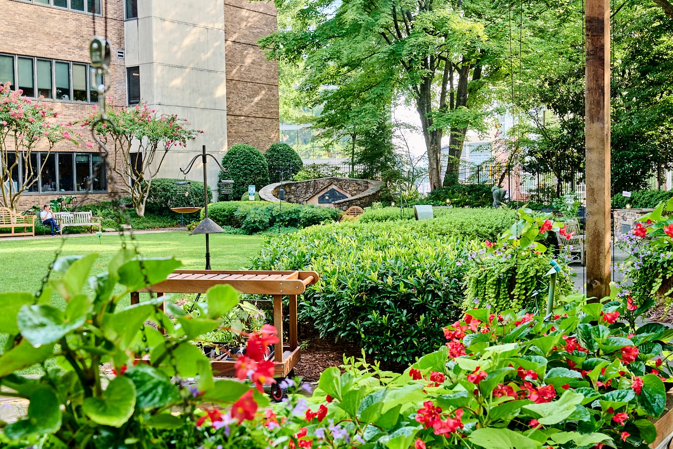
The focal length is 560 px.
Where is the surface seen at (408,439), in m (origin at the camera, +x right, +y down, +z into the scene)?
(0.16, 0.47, 1.21)

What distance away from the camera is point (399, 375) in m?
1.92

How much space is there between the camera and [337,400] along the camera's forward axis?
154 centimetres

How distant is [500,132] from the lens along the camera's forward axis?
63.1ft

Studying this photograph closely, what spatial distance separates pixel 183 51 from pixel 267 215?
930cm

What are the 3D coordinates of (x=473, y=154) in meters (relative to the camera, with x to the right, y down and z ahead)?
(13.85, -7.08, 56.03)

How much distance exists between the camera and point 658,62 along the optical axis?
16.6 metres

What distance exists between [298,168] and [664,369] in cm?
2139

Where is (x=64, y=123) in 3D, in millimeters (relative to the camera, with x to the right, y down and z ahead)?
(-9596, -3572, 19578)

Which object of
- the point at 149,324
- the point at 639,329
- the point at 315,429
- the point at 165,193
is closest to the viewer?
the point at 315,429

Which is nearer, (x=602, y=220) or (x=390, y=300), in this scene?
(x=602, y=220)

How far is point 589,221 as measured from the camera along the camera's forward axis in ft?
9.65

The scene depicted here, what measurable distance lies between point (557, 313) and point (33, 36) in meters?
21.0

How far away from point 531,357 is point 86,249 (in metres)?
11.6

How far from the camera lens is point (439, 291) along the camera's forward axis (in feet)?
14.4

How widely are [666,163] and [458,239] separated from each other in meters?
14.0

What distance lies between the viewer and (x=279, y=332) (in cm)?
364

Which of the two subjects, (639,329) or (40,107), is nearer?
(639,329)

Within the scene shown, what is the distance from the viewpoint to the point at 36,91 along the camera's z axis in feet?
62.6

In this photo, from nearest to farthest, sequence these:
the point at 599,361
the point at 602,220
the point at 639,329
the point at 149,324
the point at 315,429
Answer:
the point at 315,429
the point at 599,361
the point at 639,329
the point at 602,220
the point at 149,324

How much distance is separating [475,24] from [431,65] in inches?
190

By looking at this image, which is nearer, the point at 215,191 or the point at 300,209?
the point at 300,209

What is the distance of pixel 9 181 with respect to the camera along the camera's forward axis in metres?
17.5
